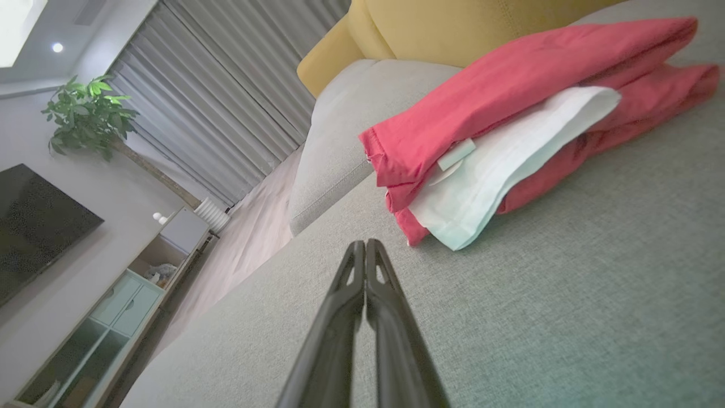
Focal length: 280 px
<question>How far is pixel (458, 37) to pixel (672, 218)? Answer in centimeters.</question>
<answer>Roughly 62.4 cm in a straight line.</answer>
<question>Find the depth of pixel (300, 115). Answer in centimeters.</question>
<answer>349.8 cm.</answer>
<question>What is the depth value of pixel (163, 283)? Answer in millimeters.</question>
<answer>That's 2365 mm.</answer>
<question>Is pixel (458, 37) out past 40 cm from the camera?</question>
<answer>yes</answer>
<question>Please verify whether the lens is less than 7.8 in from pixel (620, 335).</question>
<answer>yes</answer>
